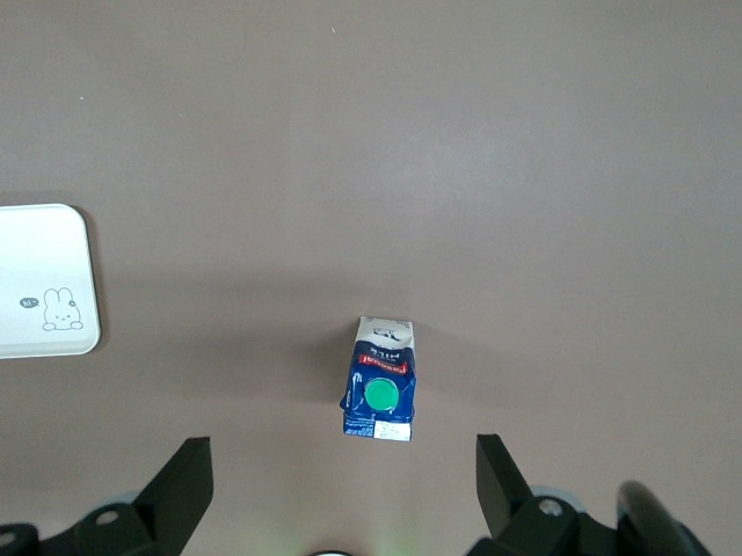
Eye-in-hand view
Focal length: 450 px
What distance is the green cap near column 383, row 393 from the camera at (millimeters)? 466 millimeters
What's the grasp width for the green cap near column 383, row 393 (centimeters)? 3.4 centimeters
